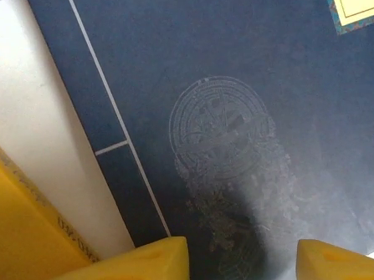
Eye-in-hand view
How far above or below the gripper's pointing line does the navy book near [247, 98] sit in the in-hand camera? [cm] Just the number. Count down as positive.
-3.7

From what the wrist cam shows, up or down to be dead-on the yellow book near [12, 217]?
up

I'd like the distance from the camera to the navy book near [247, 98]. [cm] Just the number.
10.1

